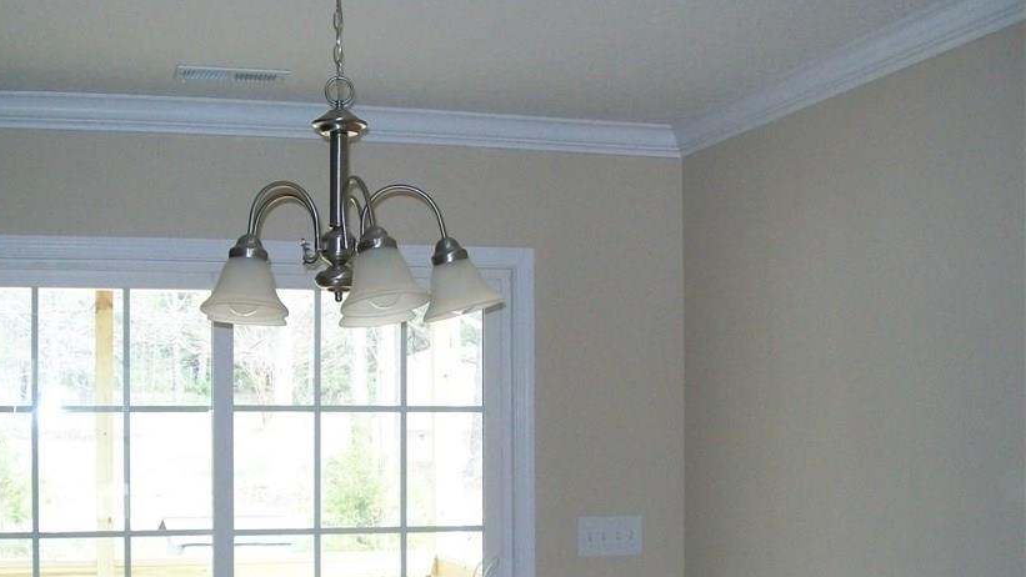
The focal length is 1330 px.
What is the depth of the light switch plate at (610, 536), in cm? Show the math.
Opposite edges: (577, 537), (643, 535)
Real span ~ 20.7 cm
Apparent span = sqrt((643 - 577)**2 + (537 - 535)**2) = 66 px
Distance from the camera = focal length * real span / apparent span = 1330 * 20.7 / 66 = 417.1 cm
